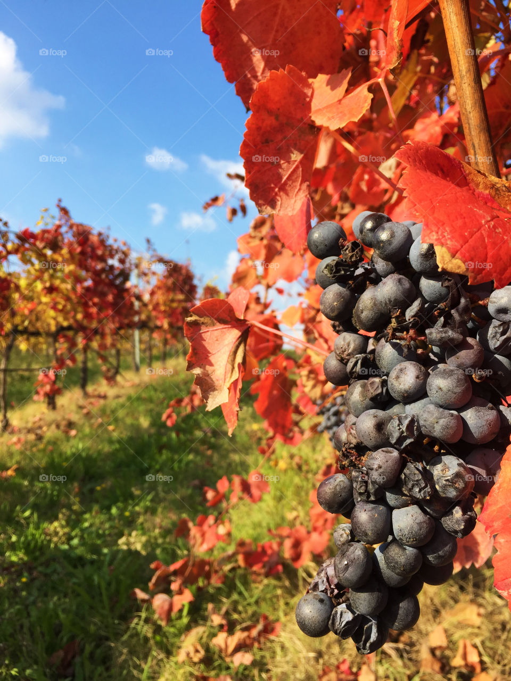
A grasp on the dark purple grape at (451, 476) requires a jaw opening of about 0.6 in.
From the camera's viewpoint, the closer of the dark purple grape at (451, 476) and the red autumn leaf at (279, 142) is the dark purple grape.
